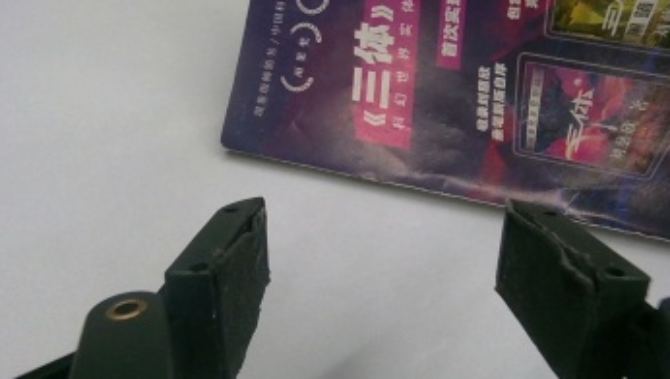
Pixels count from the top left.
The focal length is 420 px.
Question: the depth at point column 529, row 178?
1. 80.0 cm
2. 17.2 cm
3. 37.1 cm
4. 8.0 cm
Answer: 2

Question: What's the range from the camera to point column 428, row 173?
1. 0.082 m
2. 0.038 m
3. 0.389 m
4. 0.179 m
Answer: 4

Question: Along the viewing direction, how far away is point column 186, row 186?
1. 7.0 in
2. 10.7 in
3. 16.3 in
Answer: 1

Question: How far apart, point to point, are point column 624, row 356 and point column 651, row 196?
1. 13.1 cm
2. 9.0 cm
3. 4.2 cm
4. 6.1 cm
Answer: 1

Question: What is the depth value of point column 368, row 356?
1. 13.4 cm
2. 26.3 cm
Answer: 1

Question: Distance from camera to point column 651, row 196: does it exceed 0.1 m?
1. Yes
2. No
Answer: 1

